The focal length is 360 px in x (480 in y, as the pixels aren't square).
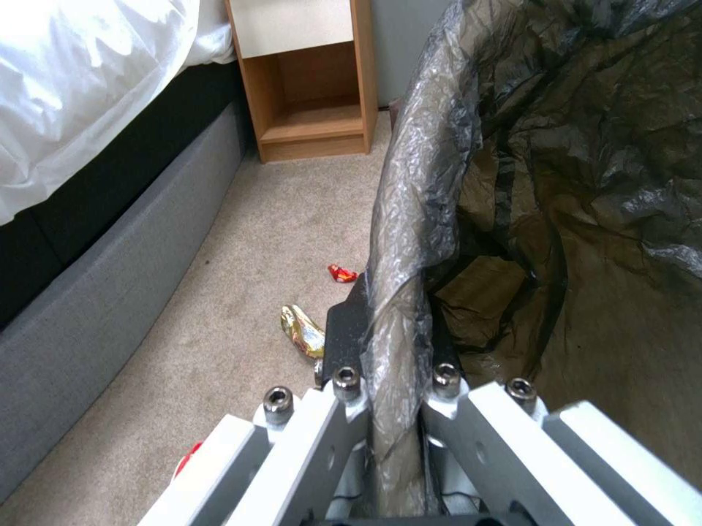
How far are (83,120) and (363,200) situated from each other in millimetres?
566

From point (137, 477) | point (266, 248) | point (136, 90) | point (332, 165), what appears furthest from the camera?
point (332, 165)

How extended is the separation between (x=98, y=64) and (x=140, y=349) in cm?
36.9

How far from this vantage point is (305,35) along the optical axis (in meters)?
0.94

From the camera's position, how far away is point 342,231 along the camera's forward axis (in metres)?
0.82

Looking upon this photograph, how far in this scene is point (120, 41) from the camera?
1.935 ft

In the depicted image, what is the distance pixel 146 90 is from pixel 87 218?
0.20m

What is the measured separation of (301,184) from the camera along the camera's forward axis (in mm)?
980

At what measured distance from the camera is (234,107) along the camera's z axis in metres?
0.99

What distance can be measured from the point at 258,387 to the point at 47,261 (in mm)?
350

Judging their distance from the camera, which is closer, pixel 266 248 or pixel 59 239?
pixel 59 239

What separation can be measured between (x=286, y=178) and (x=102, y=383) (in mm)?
580

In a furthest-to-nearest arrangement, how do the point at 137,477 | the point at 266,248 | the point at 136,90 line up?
the point at 266,248, the point at 136,90, the point at 137,477

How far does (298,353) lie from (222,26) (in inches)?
28.45

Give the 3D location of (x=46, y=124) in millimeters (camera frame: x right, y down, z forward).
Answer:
(-426, -149, 493)

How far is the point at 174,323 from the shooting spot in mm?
682

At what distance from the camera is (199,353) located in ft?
2.06

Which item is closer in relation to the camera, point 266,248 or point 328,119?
point 266,248

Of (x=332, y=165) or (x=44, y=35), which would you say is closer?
(x=44, y=35)

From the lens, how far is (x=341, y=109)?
1.17 meters

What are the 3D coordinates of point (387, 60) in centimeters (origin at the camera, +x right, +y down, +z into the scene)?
(12.7, -52.5, 120.5)

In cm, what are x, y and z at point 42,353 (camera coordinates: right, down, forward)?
(-44.0, 9.4, 50.4)

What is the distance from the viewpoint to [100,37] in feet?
1.86
